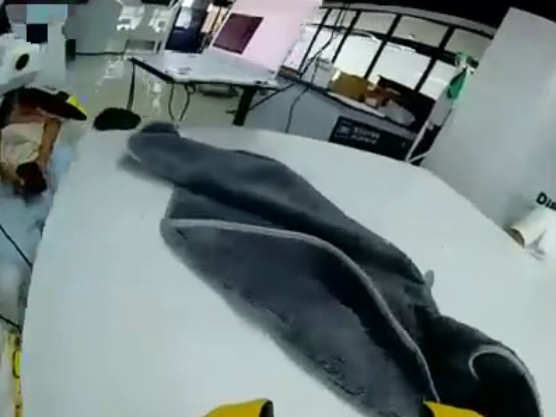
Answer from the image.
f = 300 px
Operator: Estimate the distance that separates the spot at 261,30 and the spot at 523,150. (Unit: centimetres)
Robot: About 281.3 centimetres
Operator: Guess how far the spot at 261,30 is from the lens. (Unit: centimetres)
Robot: About 67.0 centimetres
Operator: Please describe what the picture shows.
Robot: A crumpled dark grey towel with a lighter edge lies on a white table in a room with another table and windows behind it, while yellow gripper tips appear at the bottom edge.
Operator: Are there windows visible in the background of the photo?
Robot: Yes, there are windows in the background.
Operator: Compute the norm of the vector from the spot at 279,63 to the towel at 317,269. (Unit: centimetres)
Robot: About 53.5 centimetres
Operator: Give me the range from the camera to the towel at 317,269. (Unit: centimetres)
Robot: About 28.7 centimetres
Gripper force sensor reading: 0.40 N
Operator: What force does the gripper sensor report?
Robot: 0.40 N
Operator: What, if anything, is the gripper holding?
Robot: Nothing appears to be held.
